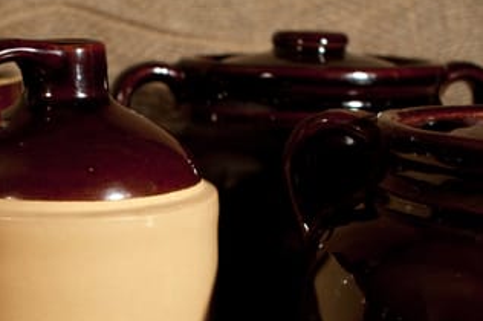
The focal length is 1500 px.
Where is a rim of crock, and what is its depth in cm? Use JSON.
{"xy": [318, 72], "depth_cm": 72.5}
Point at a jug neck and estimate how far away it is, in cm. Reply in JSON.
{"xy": [68, 74], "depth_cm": 64.7}
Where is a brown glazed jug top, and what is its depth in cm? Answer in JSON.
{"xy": [60, 132], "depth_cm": 63.1}
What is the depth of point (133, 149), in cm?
63.2
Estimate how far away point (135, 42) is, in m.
0.896
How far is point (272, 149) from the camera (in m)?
0.733
